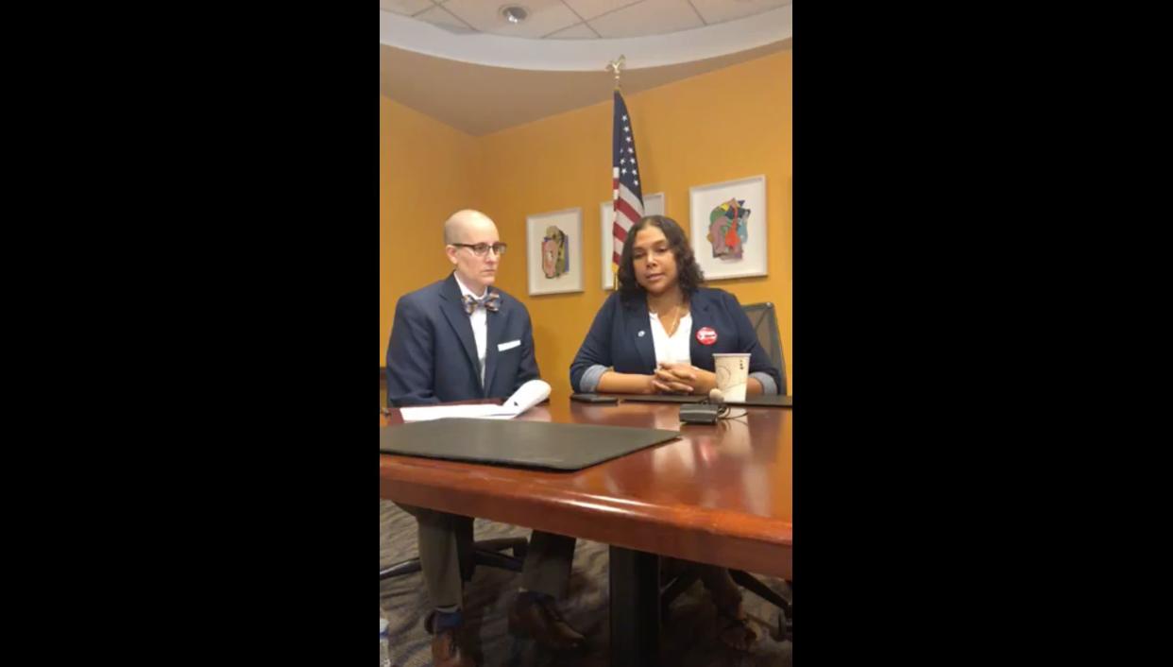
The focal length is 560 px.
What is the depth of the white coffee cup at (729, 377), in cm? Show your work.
Edge pixels: (732, 353), (732, 402)
Actual size ≈ 11.1 cm
Size in pixels = 402 - 353 = 49 px
Depth = focal length * actual size / size in pixels = 560 * 11.1 / 49 = 126.9 cm
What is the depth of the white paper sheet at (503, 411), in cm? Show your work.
Edge pixels: (403, 421), (551, 390)
Actual size ≈ 32.7 cm
Size in pixels = sqrt((551 - 403)^2 + (421 - 390)^2) = 151 px
Depth = focal length * actual size / size in pixels = 560 * 32.7 / 151 = 121.3 cm
